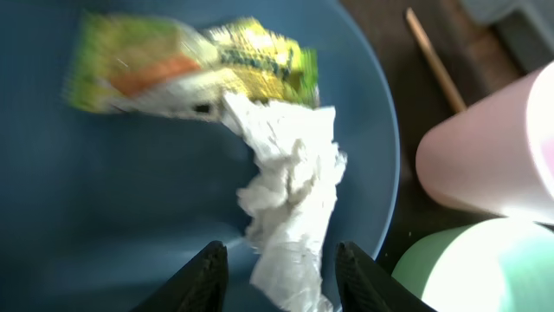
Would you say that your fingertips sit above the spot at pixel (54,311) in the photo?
Yes.

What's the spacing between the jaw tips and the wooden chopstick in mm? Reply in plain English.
About 185mm.

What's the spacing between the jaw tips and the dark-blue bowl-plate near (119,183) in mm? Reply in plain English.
About 103mm.

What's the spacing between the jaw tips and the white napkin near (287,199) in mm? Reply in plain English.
About 43mm.

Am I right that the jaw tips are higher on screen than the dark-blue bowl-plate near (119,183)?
No.

